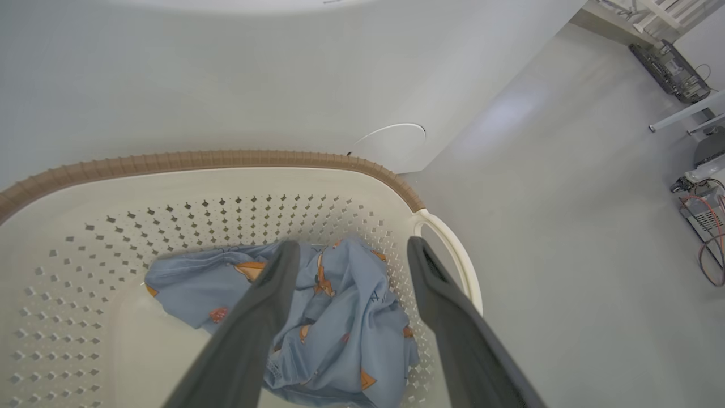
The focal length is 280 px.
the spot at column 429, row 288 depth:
77 mm.
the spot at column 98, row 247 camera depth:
194 mm.
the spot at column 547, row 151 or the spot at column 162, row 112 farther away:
The spot at column 547, row 151.
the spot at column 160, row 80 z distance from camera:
149 mm.
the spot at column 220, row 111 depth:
184 mm.
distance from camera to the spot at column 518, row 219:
490 mm.
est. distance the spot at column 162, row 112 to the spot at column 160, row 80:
25 mm.
